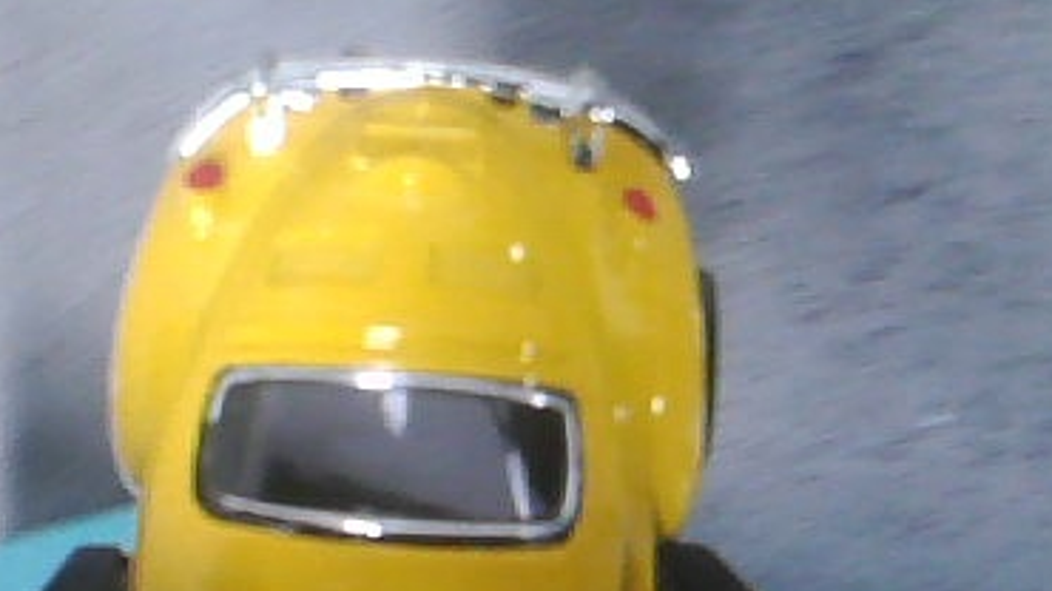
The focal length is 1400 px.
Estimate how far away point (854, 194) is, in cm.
26.1
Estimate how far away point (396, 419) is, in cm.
9.8
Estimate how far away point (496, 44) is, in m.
0.292
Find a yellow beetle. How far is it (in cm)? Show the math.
Pixel: (413, 365)
Endpoints: (138, 557), (653, 562)
Apparent span = √((653 - 138)² + (562 - 557)²) = 515 px
Actual span ≈ 3.9 cm
Depth = focal length · actual span / apparent span = 1400 · 3.9 / 515 = 10.6 cm
